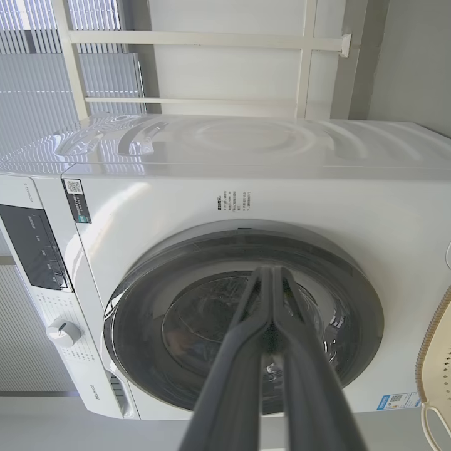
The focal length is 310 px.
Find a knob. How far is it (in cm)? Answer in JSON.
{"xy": [64, 334], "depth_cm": 51.8}
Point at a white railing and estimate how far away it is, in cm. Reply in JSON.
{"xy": [305, 42], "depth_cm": 100.6}
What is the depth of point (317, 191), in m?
0.411
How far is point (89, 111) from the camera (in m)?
1.104
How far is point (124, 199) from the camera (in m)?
0.405
